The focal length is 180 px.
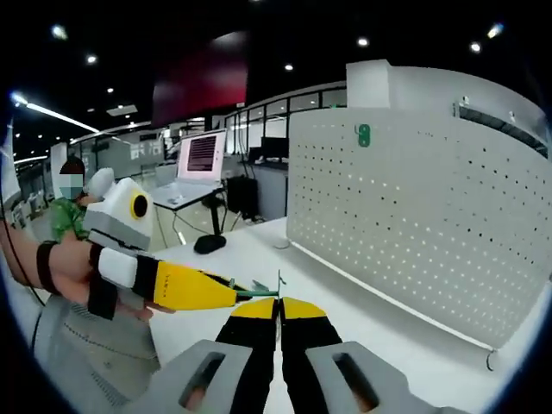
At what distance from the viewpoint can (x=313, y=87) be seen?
3443 millimetres

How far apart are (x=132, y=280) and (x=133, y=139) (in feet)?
22.065

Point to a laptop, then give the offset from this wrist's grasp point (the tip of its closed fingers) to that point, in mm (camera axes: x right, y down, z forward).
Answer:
(201, 156), offset (-364, -316, 625)

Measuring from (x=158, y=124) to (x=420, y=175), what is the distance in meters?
0.993

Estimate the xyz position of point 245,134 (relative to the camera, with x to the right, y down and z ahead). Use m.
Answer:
(-1.073, -2.530, 5.431)

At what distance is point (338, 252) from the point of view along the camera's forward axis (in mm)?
407

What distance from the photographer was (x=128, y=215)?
0.425 ft

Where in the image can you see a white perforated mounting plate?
(431,225)

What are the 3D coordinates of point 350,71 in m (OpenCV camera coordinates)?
(1.117, -2.216, 2.029)

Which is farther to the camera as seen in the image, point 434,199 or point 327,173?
point 327,173

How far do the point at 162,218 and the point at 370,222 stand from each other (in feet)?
10.323

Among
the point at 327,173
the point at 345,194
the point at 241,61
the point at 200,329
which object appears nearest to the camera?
the point at 200,329

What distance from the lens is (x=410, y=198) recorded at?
25.1 cm

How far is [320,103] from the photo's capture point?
342.6cm

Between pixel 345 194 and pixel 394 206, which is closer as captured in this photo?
pixel 394 206

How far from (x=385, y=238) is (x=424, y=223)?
3.38 inches

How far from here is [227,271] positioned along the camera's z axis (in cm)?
41.1

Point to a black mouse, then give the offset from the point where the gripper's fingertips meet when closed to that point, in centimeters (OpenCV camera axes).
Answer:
(210,245), offset (-20.4, 3.4, 35.6)

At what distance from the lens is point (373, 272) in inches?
13.25

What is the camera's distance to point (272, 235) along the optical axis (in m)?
0.596
